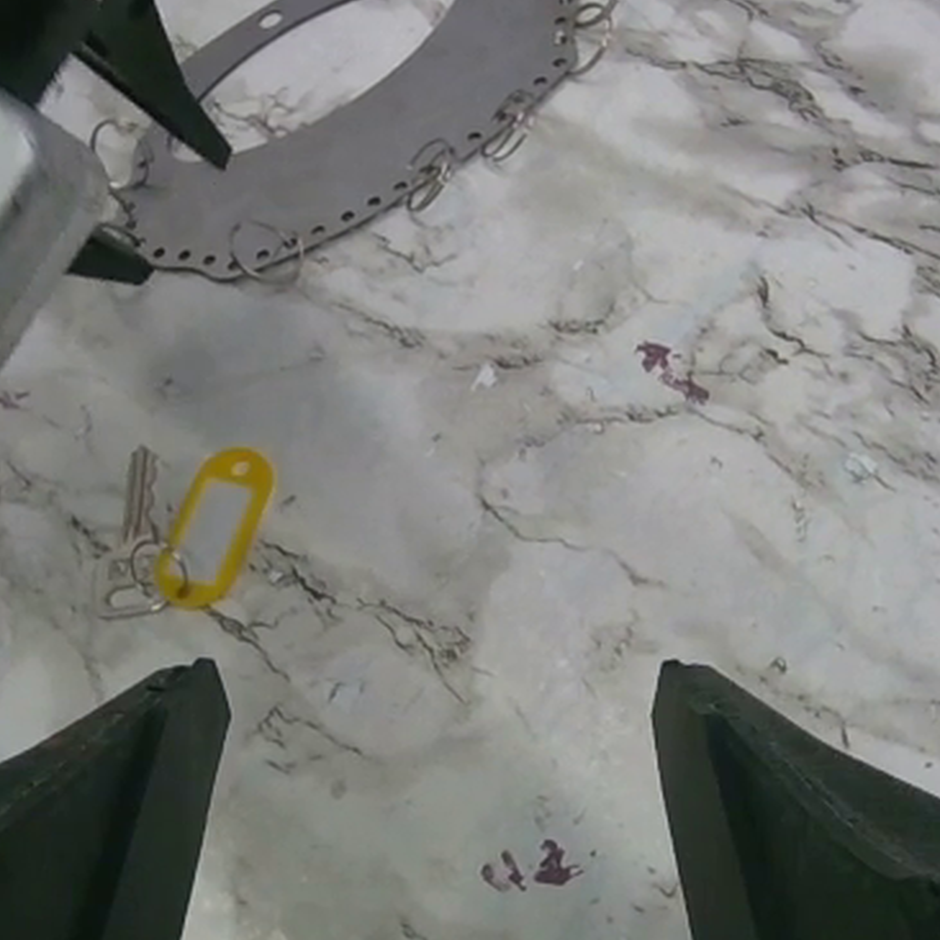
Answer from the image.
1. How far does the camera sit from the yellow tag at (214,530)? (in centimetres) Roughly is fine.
Close to 27 cm.
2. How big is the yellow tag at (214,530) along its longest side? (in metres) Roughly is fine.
I'd say 0.05 m.
